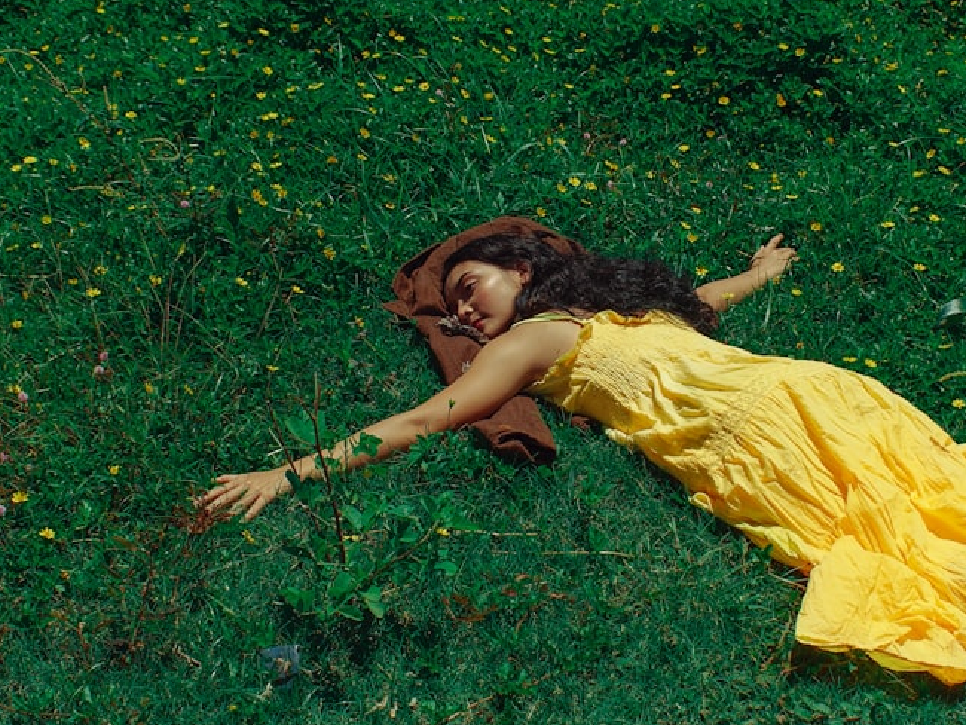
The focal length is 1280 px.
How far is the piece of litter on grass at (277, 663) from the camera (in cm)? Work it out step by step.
Edge pixels: (279, 644), (279, 686)
Real size ≈ 11.7 cm
Size in pixels = 686 - 644 = 42 px
Depth = focal length * real size / size in pixels = 1280 * 11.7 / 42 = 356.6 cm
